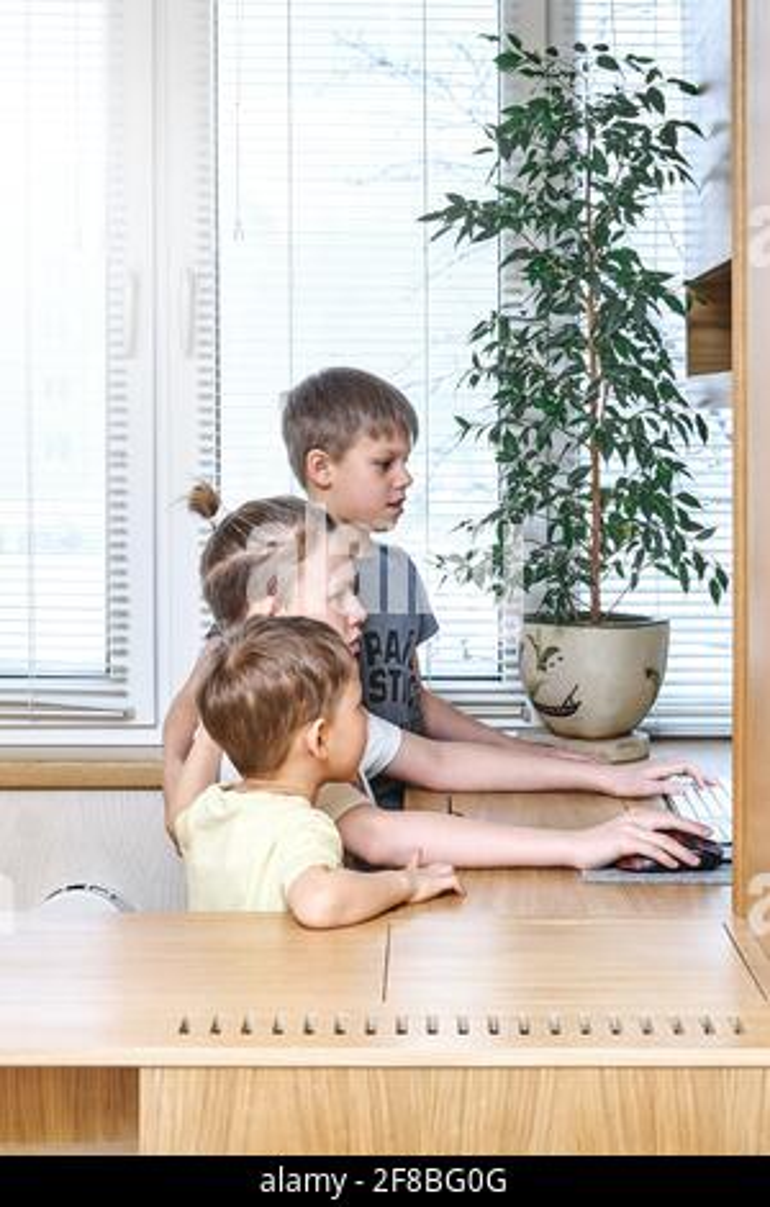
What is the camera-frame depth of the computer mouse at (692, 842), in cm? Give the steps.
Edge pixels: (613, 864), (725, 861)
Actual span across the view ≈ 11.6 cm
Span in pixels = √((725 − 613)² + (864 − 861)²) = 112 px
Focal length ≈ 1890 px
Distance from the camera = focal length × actual span / span in pixels = 1890 × 11.6 / 112 = 195.8 cm
